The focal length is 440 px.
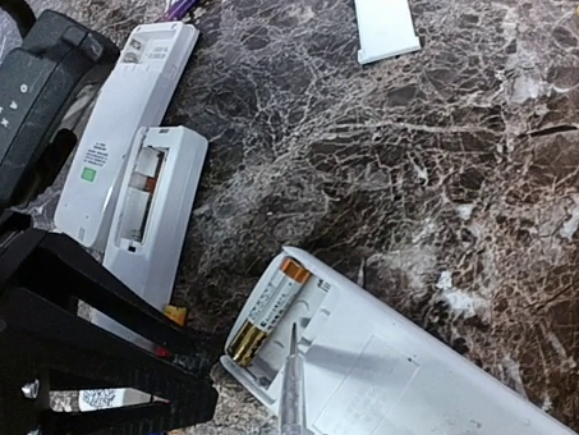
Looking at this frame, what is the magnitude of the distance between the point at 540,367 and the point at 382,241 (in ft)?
0.23

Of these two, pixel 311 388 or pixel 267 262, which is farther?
pixel 267 262

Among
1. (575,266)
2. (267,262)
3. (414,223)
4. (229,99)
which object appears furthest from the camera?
(229,99)

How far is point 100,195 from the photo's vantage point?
0.721 feet

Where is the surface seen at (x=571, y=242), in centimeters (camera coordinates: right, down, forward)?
(9.1, 0.7, 12.1)

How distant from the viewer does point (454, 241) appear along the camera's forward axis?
5.57 inches

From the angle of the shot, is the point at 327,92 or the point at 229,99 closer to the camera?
the point at 327,92

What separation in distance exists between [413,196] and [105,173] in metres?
0.16

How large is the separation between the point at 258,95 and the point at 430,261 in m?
0.11

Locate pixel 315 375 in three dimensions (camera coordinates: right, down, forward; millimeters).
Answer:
(8, 51, 137)

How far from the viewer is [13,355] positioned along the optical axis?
10.1cm

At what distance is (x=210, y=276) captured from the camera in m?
0.19

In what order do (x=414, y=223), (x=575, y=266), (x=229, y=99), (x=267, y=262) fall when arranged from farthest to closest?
(x=229, y=99) > (x=267, y=262) > (x=414, y=223) > (x=575, y=266)

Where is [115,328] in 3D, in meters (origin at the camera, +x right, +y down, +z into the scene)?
(-0.077, 0.048, 0.179)

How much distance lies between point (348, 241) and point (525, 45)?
0.10 meters

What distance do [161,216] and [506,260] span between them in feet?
0.46

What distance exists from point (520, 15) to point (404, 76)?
55 mm

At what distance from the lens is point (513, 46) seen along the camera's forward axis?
144 mm

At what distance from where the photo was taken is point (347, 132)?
0.17 m

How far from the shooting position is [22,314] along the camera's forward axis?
105 mm

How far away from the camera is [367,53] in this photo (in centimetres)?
17.3

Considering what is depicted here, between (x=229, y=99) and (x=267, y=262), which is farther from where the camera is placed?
(x=229, y=99)

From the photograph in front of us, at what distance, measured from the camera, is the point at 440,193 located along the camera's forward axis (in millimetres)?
148
